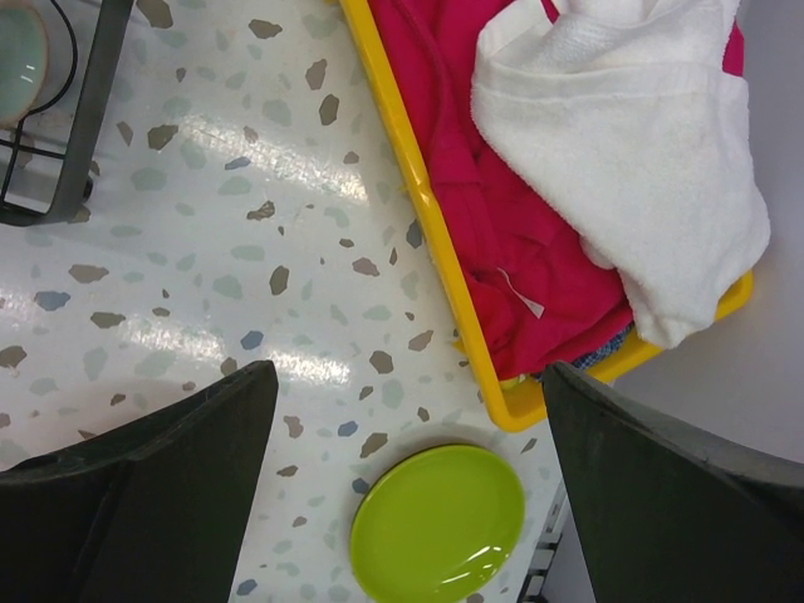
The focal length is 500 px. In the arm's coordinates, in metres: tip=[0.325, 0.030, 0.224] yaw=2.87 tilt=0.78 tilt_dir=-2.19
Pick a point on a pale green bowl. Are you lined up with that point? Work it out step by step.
Pale green bowl: at (32, 65)
Going straight down, the gripper lands at: (313, 289)
Error right in the picture ≈ -0.149 m
Error up in the picture ≈ 0.128 m
Picture right, in the arm's axes = (cos(yaw), sin(yaw)) = (cos(2.87), sin(2.87)) = (-0.963, 0.268)
Picture up, in the arm's axes = (-sin(yaw), cos(yaw)) = (-0.268, -0.963)
Move = error right × picture right + error up × picture up = -0.149 × (-0.963, 0.268) + 0.128 × (-0.268, -0.963) = (0.109, -0.163) m
Goal = tip + move = (0.325, 0.030) + (0.109, -0.163) = (0.434, -0.133) m
Distance to move = √(0.109² + (-0.163)²) = 0.196 m
Lined up (within 0.02 m)? 0.196 ≥ 0.02, so no
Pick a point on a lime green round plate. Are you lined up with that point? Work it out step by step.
Lime green round plate: at (436, 528)
Going straight down, the gripper lands at: (313, 289)
Error right in the picture ≈ 0.095 m
Error up in the picture ≈ -0.202 m
Picture right, in the arm's axes = (cos(yaw), sin(yaw)) = (cos(2.87), sin(2.87)) = (-0.963, 0.268)
Picture up, in the arm's axes = (-sin(yaw), cos(yaw)) = (-0.268, -0.963)
Move = error right × picture right + error up × picture up = 0.095 × (-0.963, 0.268) + (-0.202) × (-0.268, -0.963) = (-0.037, 0.220) m
Goal = tip + move = (0.325, 0.030) + (-0.037, 0.220) = (0.288, 0.250) m
Distance to move = √((-0.037)² + 0.220²) = 0.223 m
Lined up (within 0.02 m)? 0.223 ≥ 0.02, so no
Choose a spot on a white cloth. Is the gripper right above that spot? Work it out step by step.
White cloth: at (609, 106)
Going straight down, the gripper lands at: (313, 289)
Error right in the picture ≈ 0.154 m
Error up in the picture ≈ 0.111 m
Picture right, in the arm's axes = (cos(yaw), sin(yaw)) = (cos(2.87), sin(2.87)) = (-0.963, 0.268)
Picture up, in the arm's axes = (-sin(yaw), cos(yaw)) = (-0.268, -0.963)
Move = error right × picture right + error up × picture up = 0.154 × (-0.963, 0.268) + 0.111 × (-0.268, -0.963) = (-0.178, -0.066) m
Goal = tip + move = (0.325, 0.030) + (-0.178, -0.066) = (0.147, -0.036) m
Distance to move = √((-0.178)² + (-0.066)²) = 0.190 m
Lined up (within 0.02 m)? 0.190 ≥ 0.02, so no
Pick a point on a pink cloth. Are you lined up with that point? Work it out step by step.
Pink cloth: at (504, 226)
Going straight down, the gripper lands at: (313, 289)
Error right in the picture ≈ 0.113 m
Error up in the picture ≈ 0.044 m
Picture right, in the arm's axes = (cos(yaw), sin(yaw)) = (cos(2.87), sin(2.87)) = (-0.963, 0.268)
Picture up, in the arm's axes = (-sin(yaw), cos(yaw)) = (-0.268, -0.963)
Move = error right × picture right + error up × picture up = 0.113 × (-0.963, 0.268) + 0.044 × (-0.268, -0.963) = (-0.121, -0.012) m
Goal = tip + move = (0.325, 0.030) + (-0.121, -0.012) = (0.204, 0.018) m
Distance to move = √((-0.121)² + (-0.012)²) = 0.122 m
Lined up (within 0.02 m)? 0.122 ≥ 0.02, so no
